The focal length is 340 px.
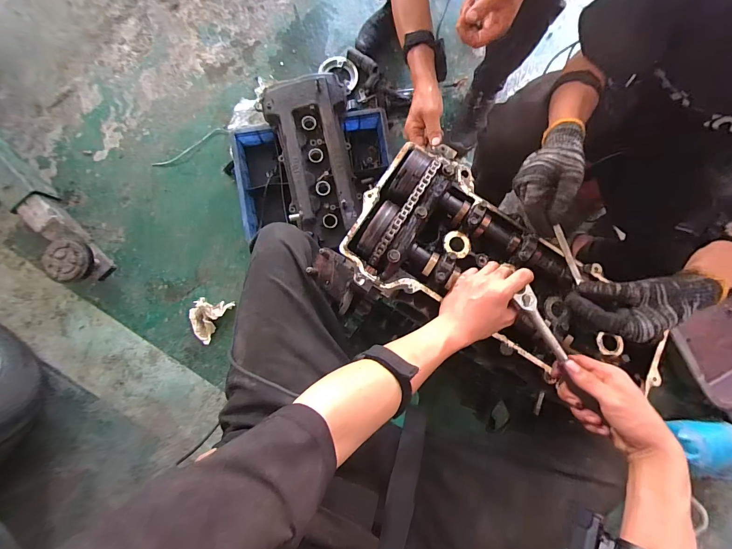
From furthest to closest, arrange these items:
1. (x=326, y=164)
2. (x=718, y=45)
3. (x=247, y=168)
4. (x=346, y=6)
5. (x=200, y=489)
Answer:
1. (x=346, y=6)
2. (x=247, y=168)
3. (x=326, y=164)
4. (x=718, y=45)
5. (x=200, y=489)

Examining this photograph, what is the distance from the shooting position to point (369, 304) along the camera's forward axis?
1.938ft

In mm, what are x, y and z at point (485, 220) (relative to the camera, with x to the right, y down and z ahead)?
(173, -78, 488)

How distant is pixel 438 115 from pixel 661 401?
1.091 meters

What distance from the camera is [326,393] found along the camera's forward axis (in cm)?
31.0

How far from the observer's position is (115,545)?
0.174 m

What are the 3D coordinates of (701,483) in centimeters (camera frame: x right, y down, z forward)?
(98.7, 61.4, 98.4)

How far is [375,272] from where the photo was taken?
1.516 feet

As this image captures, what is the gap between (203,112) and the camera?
1034 millimetres

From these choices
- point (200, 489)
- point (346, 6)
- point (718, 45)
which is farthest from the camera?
point (346, 6)

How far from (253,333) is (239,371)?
5.3cm

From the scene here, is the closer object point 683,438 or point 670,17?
point 670,17

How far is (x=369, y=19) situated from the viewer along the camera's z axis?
1060 mm

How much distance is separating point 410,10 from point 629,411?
0.682m

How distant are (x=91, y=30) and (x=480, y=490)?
160.7cm

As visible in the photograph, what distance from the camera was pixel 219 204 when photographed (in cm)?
98.8

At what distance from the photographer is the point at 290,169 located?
2.858ft

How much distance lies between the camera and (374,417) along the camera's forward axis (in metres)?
0.316

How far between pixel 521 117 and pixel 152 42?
1168 mm

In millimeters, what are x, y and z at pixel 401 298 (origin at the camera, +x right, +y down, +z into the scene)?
(50, 34, 477)

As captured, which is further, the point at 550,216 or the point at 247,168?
the point at 247,168

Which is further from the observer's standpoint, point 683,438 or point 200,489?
point 683,438

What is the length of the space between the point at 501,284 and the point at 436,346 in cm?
11.2
